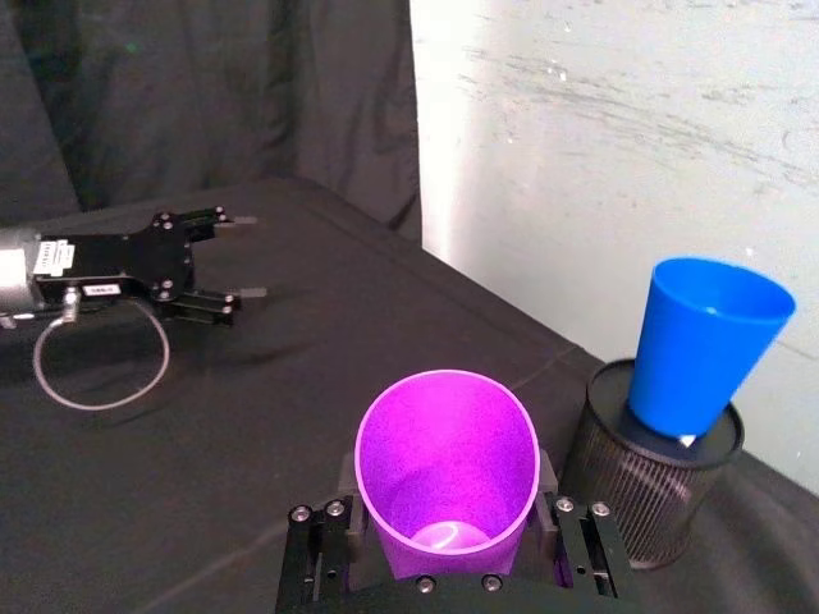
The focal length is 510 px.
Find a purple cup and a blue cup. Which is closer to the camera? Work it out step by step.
Purple cup: pixel (448, 453), depth ≈ 17.5 cm
Blue cup: pixel (714, 314), depth ≈ 22.2 cm
Compare the depths: 17.5 < 22.2
Closer to the camera: purple cup
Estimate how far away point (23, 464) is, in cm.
35.3
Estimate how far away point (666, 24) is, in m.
0.589
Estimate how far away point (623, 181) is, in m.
0.694
